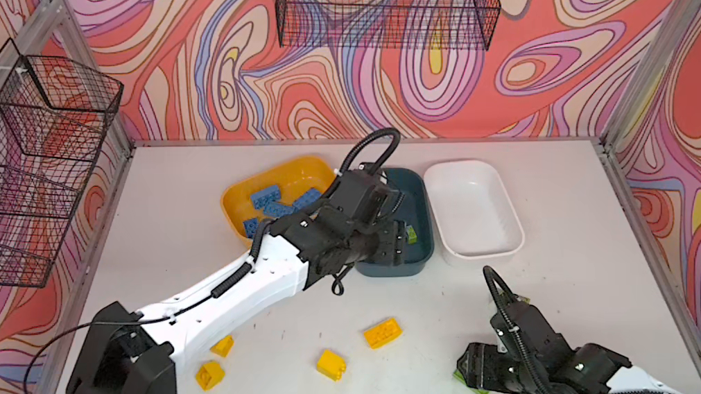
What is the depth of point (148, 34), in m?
1.064
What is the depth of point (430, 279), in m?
1.006
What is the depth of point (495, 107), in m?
1.219
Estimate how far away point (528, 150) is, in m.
1.268
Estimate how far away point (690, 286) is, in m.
1.001
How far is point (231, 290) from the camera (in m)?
0.506
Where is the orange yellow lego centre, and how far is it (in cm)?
(377, 336), 91.6 cm
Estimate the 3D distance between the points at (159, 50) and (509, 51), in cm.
76.2
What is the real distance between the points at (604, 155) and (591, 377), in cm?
82.0
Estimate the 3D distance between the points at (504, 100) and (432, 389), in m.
0.694
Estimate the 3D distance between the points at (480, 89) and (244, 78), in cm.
54.7
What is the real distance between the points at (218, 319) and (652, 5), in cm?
104.4
